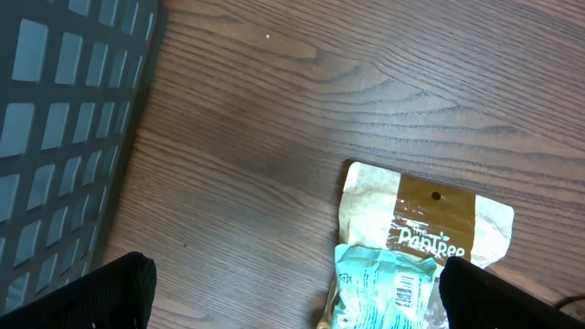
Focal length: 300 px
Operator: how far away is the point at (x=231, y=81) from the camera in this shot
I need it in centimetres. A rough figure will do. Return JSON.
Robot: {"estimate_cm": 26}
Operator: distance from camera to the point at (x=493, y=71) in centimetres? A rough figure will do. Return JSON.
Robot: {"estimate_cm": 25}
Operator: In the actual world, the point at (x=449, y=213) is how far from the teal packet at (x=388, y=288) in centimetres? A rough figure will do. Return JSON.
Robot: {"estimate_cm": 8}
